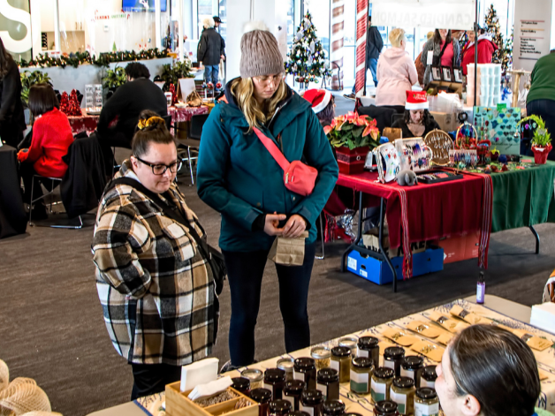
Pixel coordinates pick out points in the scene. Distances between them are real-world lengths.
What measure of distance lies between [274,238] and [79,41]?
431 inches

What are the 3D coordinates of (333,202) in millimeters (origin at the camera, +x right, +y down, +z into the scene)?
(359, -34, 4748)

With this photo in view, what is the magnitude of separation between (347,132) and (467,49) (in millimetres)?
5103

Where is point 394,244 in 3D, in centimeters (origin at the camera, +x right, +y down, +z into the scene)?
(69, 21, 437)

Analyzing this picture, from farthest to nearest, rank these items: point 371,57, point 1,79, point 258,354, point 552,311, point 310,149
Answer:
point 371,57 → point 1,79 → point 258,354 → point 310,149 → point 552,311

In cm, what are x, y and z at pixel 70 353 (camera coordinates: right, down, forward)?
(-98, 69, 363)

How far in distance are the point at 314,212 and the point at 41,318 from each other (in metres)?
2.00

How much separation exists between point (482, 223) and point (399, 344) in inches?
104

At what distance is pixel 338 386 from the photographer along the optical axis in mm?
1881

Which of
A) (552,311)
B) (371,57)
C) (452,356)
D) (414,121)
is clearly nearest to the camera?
(452,356)

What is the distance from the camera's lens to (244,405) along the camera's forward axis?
164 cm

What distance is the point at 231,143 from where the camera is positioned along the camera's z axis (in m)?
2.74

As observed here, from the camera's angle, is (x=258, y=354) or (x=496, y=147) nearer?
(x=258, y=354)

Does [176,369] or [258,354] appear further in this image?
[258,354]

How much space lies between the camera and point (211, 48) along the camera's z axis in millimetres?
13016

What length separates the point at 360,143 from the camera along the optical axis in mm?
4704

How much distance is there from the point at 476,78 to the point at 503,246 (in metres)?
1.68

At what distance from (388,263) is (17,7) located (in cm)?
897

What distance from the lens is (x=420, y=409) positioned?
173cm

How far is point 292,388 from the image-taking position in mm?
1774

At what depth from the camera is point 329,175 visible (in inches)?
113

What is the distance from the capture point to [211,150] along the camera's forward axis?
273cm

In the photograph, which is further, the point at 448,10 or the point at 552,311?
the point at 448,10
